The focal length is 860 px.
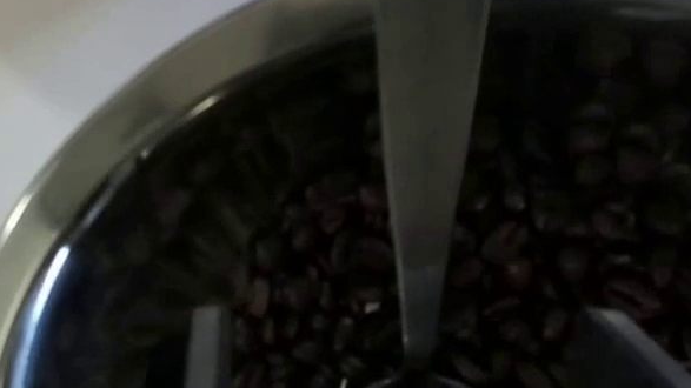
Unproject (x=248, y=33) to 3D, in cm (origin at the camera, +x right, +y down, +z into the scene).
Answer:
(-1.9, -3.2, 17.3)

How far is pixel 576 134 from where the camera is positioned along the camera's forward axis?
18.9 cm

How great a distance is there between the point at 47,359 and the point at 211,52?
2.92 inches

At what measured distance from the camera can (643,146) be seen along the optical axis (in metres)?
0.19

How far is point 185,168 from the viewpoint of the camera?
18.2 centimetres

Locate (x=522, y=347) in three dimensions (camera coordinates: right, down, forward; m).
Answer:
(0.040, 0.035, 0.202)

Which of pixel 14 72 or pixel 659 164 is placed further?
pixel 14 72

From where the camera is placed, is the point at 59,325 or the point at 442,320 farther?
the point at 442,320

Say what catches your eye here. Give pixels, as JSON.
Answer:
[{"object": "slim spoon", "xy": [429, 92]}]

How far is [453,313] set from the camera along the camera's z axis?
0.20 m

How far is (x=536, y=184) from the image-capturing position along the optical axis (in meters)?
0.20

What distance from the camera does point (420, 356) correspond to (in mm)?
200

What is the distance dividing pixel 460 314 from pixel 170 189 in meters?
0.07

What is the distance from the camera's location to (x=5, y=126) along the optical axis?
21.6cm

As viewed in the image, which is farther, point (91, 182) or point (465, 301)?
point (465, 301)

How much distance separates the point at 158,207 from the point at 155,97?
0.03m

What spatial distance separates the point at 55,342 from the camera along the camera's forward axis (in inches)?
7.06

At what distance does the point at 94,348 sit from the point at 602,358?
105mm
